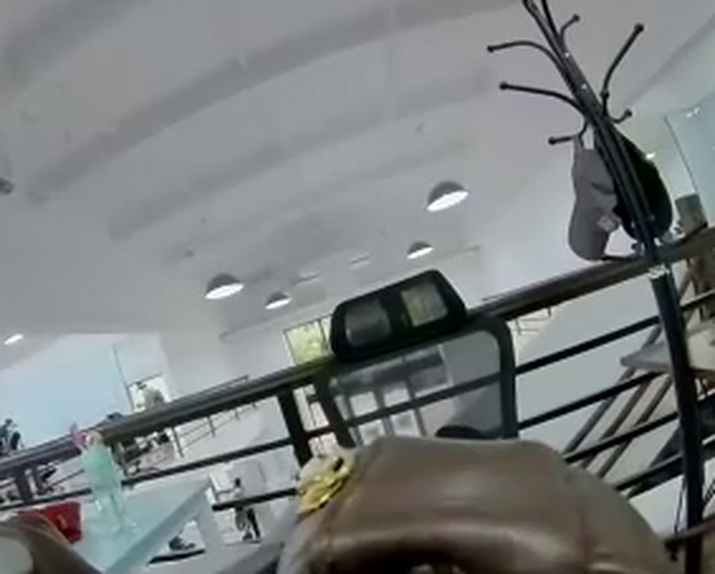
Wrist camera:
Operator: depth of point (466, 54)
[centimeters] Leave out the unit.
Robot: 374.5
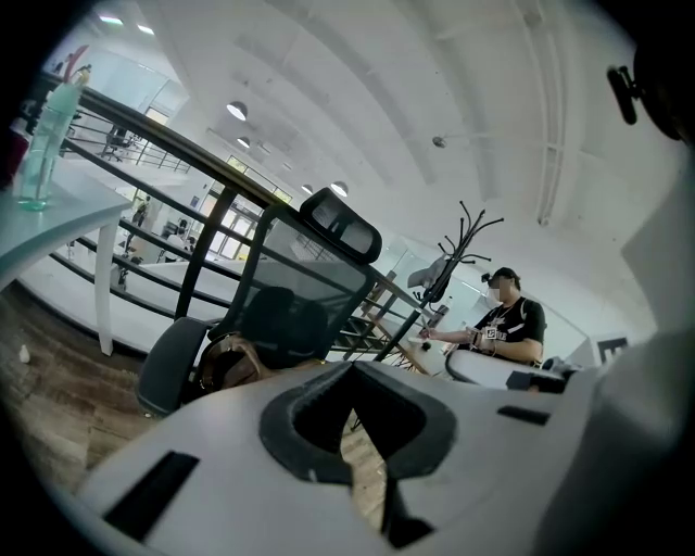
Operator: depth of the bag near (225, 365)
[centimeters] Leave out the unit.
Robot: 35.6
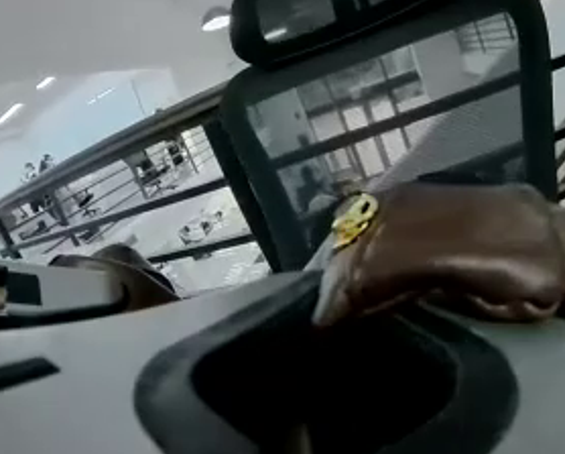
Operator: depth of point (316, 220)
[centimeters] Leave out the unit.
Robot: 48.7
